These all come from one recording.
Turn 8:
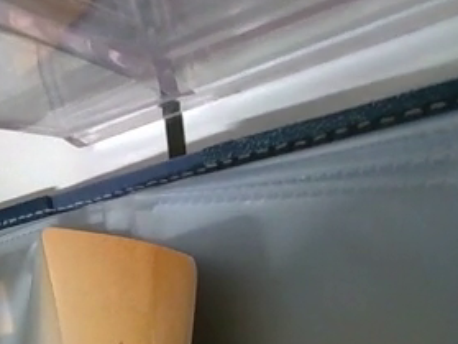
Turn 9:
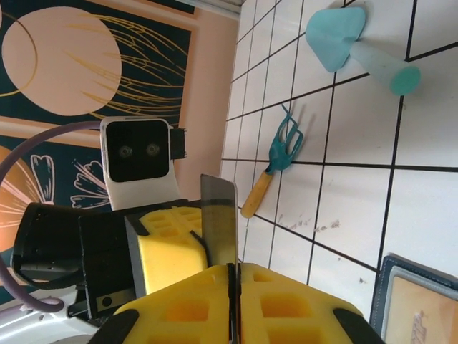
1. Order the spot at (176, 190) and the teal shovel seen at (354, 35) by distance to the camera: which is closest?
spot at (176, 190)
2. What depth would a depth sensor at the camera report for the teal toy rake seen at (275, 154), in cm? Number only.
45.8
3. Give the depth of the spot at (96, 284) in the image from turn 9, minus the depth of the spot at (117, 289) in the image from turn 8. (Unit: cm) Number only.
7.4
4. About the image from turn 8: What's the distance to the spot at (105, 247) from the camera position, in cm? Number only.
10.7
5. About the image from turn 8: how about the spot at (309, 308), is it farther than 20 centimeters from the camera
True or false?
false
